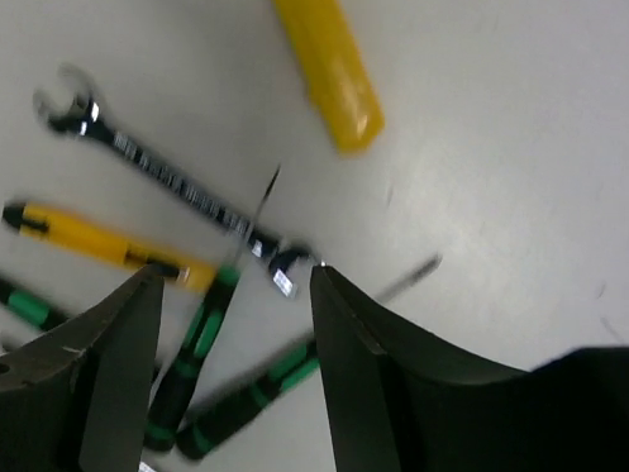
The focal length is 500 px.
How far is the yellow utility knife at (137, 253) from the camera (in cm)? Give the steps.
Actual span ≈ 10.2 cm
Opposite edges: (4, 209), (213, 279)
Apparent span = √((213 - 4)² + (279 - 209)²) = 220 px
Distance from the camera = focal length · actual span / apparent span = 500 · 10.2 / 220 = 23.2 cm
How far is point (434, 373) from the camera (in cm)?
6.8
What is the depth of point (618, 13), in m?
0.184
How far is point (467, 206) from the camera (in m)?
0.204
